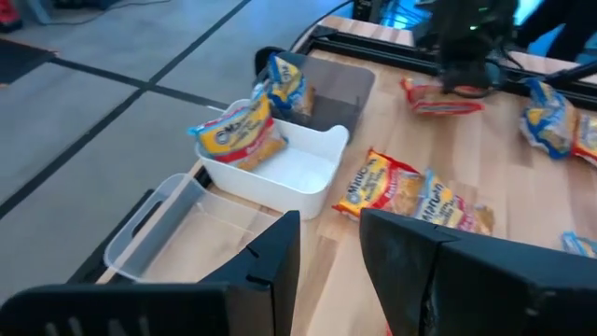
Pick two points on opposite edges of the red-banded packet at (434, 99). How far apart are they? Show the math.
Real span ≈ 15.3 cm
Endpoints: (405, 94), (483, 108)
Span in the image = √((483 - 405)² + (108 - 94)²) = 79 px
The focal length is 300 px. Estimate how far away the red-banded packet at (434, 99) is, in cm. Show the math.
Distance from the camera = focal length · real span / span in the image = 300 · 15.3 / 79 = 58.1 cm
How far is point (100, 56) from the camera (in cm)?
215.6
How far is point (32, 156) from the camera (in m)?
1.56
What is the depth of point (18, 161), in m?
1.53
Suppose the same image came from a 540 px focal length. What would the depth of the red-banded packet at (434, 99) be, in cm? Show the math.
Distance from the camera = focal length · real span / span in the image = 540 · 15.3 / 79 = 104.6 cm
